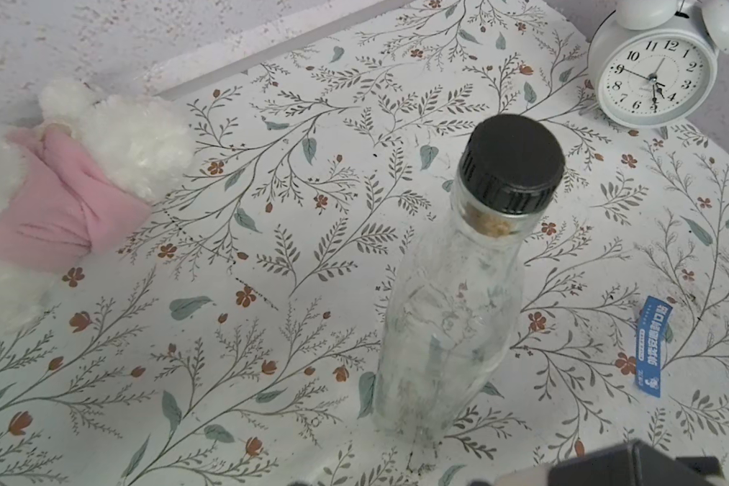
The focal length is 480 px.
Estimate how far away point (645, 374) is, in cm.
38.1
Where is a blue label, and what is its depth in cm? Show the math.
Position in the image: (653, 323)
Edge pixels: (645, 392), (656, 298)
Apparent span = √((656 − 645)² + (392 − 298)²) = 95 px
Real span ≈ 7.7 cm
Distance from the camera = focal length × real span / apparent span = 480 × 7.7 / 95 = 38.9 cm
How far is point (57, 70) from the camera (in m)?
0.457
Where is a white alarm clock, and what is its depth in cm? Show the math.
Position in the image: (662, 38)
Edge pixels: (616, 10), (715, 75)
Apparent span = √((715 − 616)² + (75 − 10)²) = 118 px
Real span ≈ 11.0 cm
Distance from the camera = focal length × real span / apparent span = 480 × 11.0 / 118 = 44.7 cm
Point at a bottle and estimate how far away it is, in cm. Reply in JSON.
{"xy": [460, 279], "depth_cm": 18.2}
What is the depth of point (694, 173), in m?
0.487
